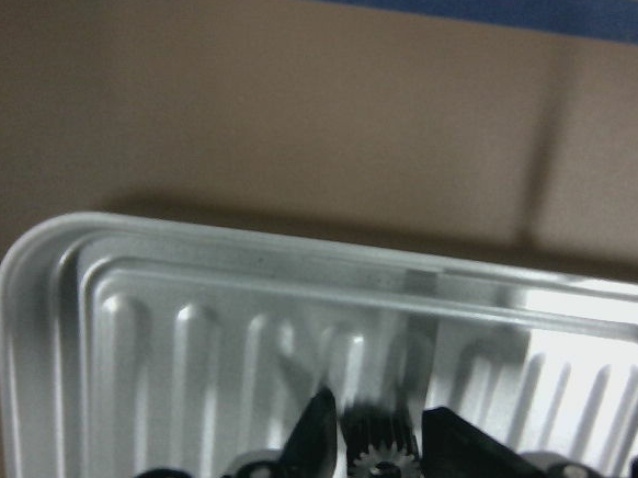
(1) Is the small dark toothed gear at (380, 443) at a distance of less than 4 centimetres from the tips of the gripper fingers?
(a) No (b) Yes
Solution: (b)
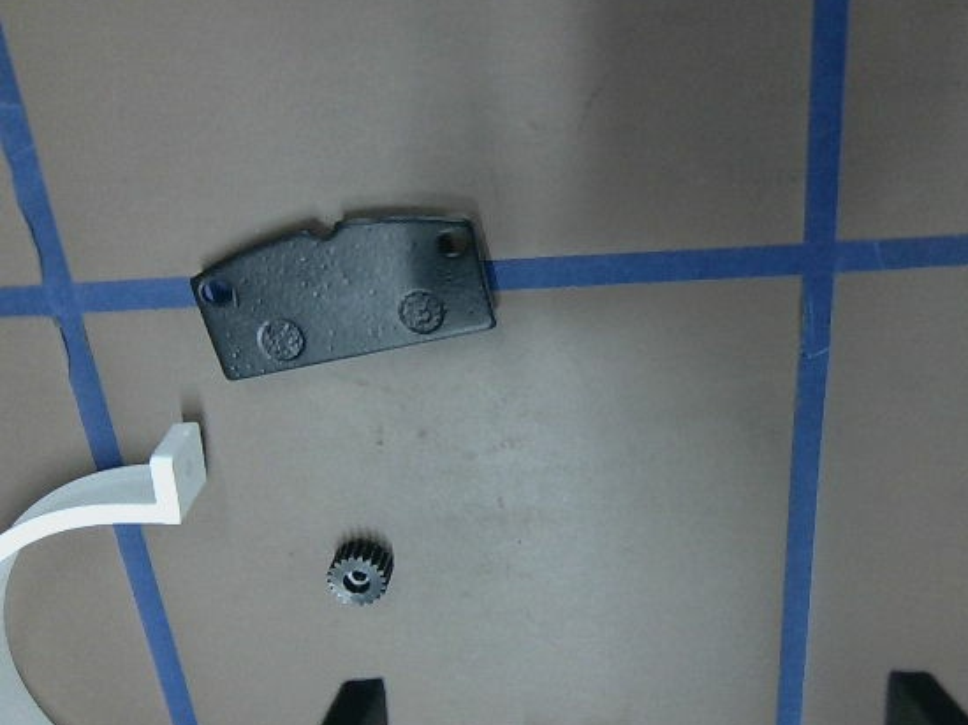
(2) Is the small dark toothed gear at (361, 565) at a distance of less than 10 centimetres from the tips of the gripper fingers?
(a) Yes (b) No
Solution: (b)
